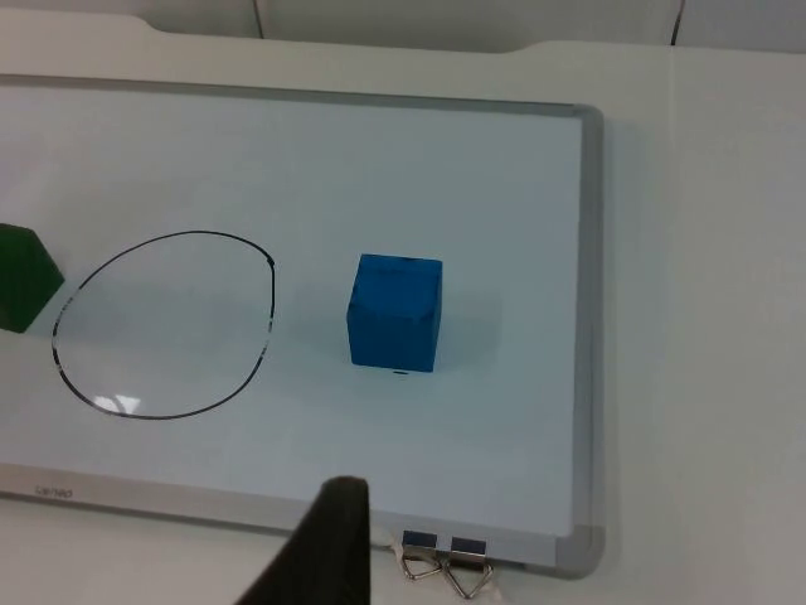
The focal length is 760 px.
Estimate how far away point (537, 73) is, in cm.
68.1
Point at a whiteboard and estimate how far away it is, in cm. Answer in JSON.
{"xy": [309, 182], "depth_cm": 59.1}
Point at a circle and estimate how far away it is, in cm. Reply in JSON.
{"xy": [160, 337], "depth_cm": 49.9}
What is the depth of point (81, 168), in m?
0.615
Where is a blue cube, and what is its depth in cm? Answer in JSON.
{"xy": [396, 303], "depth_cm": 43.9}
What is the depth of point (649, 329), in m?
0.491
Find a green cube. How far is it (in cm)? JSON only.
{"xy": [32, 277], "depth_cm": 50.0}
